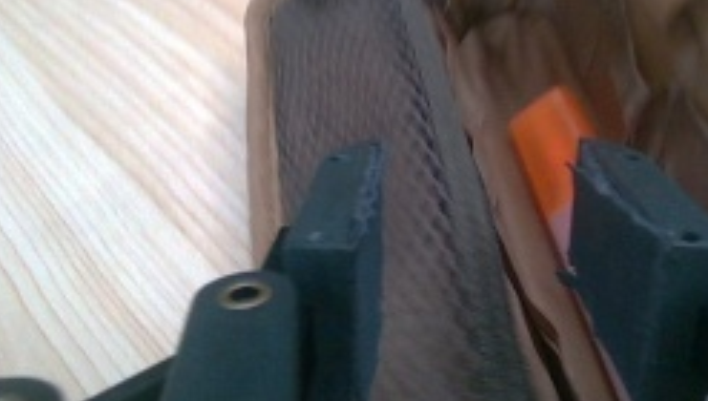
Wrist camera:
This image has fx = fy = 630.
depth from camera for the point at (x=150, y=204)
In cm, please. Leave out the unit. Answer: 22.2
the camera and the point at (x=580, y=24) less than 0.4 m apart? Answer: yes
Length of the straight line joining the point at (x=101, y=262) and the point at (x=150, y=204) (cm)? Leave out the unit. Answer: 2.4
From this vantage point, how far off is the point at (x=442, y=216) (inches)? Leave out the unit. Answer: 6.0
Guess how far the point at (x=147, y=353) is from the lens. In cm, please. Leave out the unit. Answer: 19.3
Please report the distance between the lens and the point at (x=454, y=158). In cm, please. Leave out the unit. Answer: 15.7
